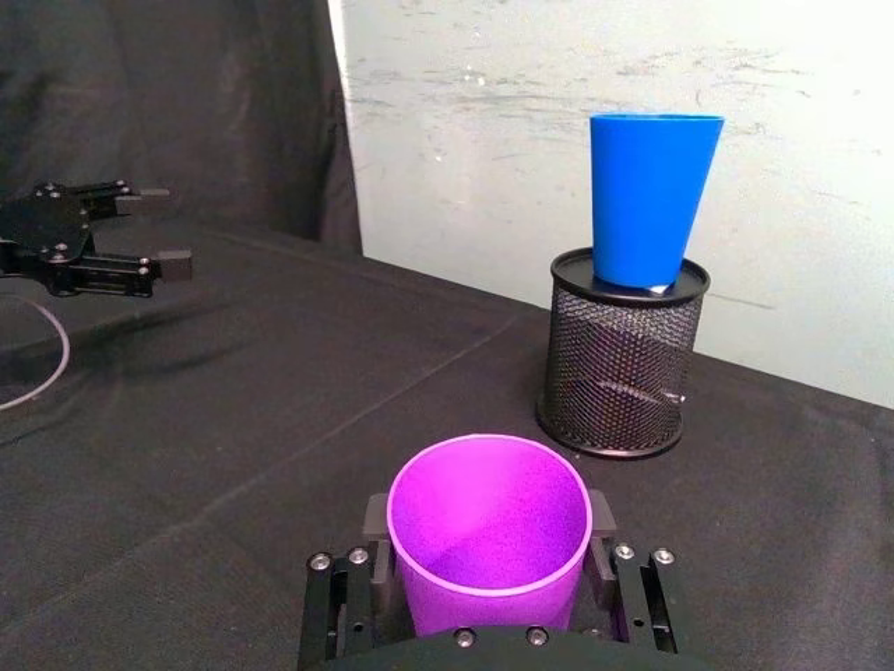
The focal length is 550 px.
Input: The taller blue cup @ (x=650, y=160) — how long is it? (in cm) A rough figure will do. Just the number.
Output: 8
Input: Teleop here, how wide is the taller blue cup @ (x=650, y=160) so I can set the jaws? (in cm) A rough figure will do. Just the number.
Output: 5
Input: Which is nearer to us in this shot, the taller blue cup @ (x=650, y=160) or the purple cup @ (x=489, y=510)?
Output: purple cup
